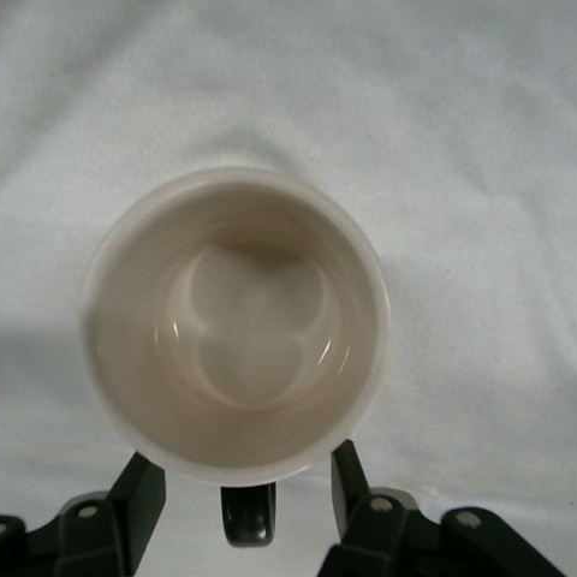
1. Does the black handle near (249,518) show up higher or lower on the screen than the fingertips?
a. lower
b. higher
a
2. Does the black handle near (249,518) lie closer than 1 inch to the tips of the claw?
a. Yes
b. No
b
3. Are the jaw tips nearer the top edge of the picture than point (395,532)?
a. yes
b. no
a
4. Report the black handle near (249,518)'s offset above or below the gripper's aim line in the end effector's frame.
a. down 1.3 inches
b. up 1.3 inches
a
